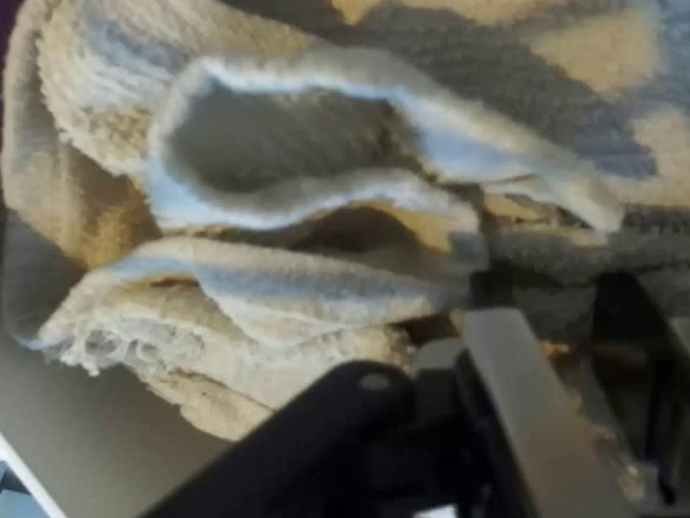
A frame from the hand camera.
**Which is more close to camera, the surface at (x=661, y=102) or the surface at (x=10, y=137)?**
The surface at (x=661, y=102).

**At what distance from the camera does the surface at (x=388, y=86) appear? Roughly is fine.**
That's 13 cm.

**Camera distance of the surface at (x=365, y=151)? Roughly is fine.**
Roughly 15 cm.

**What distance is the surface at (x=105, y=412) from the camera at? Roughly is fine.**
That's 25 cm.

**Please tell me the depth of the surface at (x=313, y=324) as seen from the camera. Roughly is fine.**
Roughly 16 cm.

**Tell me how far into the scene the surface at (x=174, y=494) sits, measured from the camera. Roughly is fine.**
9 cm.

